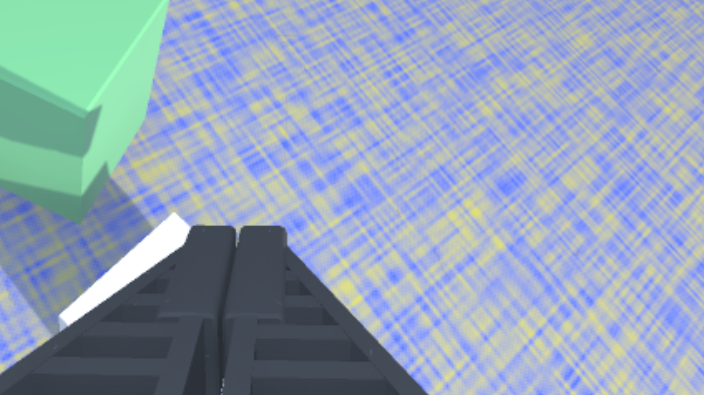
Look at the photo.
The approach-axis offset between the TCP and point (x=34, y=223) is 0.07 m.
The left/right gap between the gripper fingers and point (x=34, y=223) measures 0.07 m to the left.
